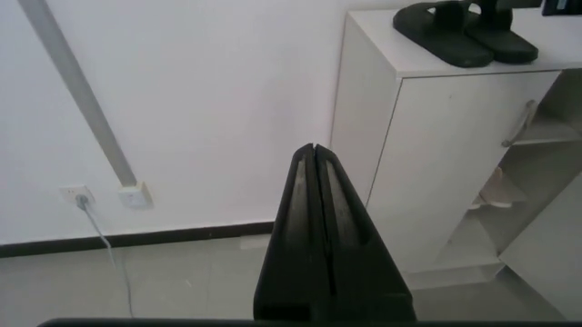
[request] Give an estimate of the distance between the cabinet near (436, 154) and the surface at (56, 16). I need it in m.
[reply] about 0.630 m
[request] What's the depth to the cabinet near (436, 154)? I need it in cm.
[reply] about 42.9 cm
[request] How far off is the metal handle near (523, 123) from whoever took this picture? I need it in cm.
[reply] about 41.1 cm
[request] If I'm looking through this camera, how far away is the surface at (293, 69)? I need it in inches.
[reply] about 22.6 in
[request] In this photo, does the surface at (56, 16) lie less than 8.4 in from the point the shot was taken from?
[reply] no
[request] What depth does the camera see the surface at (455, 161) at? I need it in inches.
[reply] about 17.6 in
